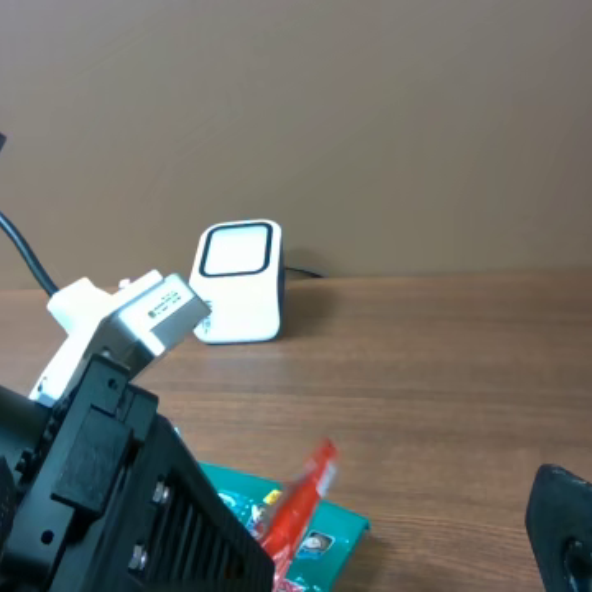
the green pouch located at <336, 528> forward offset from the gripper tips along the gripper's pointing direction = 14 centimeters
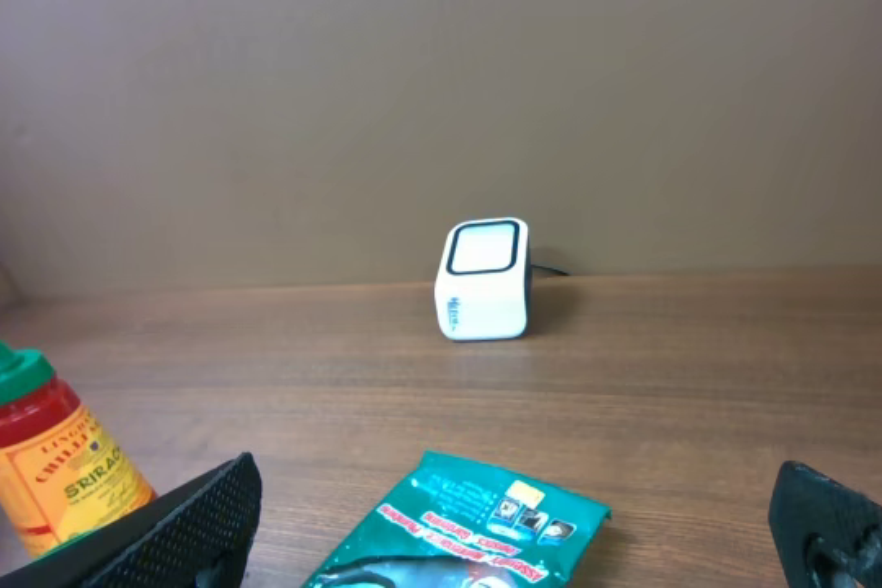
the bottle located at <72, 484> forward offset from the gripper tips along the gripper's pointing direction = 13 centimeters
